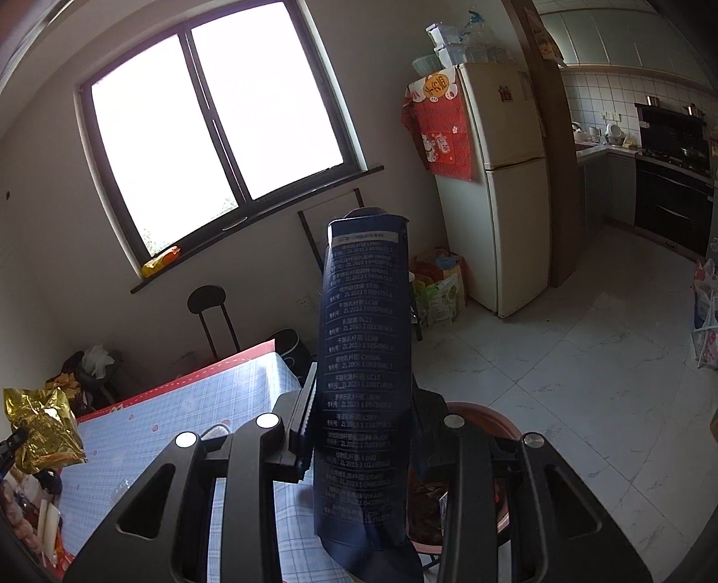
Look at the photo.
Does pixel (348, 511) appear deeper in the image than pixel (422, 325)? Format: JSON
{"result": false}

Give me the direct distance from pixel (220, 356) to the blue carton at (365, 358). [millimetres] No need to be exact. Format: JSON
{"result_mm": 1672}

